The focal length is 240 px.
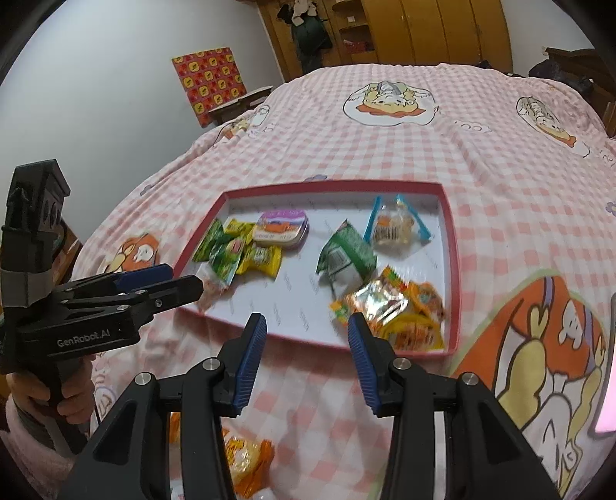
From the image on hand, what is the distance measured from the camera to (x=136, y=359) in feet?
0.718

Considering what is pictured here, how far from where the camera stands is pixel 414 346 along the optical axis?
0.145 meters

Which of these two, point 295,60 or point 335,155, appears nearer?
point 335,155

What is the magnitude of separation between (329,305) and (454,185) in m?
0.212

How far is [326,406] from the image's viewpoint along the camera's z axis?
150 mm

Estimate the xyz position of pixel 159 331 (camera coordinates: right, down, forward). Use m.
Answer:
(-0.179, 0.088, 0.235)

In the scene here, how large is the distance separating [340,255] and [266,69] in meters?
3.432

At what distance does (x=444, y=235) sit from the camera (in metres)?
0.198

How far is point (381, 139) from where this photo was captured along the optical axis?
396 millimetres

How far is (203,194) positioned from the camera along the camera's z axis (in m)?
0.377

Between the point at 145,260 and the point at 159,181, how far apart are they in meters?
0.359

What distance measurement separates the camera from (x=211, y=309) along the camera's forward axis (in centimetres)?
23.2

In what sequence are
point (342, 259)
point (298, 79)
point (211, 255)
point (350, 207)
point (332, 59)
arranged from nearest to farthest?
point (342, 259)
point (211, 255)
point (350, 207)
point (298, 79)
point (332, 59)

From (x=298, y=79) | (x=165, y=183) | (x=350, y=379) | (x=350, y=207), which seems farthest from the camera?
(x=298, y=79)

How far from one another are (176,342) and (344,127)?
1.695 ft

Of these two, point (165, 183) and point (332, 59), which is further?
point (332, 59)

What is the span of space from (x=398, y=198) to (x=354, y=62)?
9.909 ft

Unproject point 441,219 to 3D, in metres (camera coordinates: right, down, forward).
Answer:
(0.134, -0.040, 0.209)

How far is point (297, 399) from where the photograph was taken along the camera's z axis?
0.159 metres

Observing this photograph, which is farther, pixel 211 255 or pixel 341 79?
pixel 341 79

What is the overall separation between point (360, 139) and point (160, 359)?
487 millimetres

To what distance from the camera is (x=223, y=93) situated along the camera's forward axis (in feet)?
6.198

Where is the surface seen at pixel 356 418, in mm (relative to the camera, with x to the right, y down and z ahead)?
(34, 114, 138)
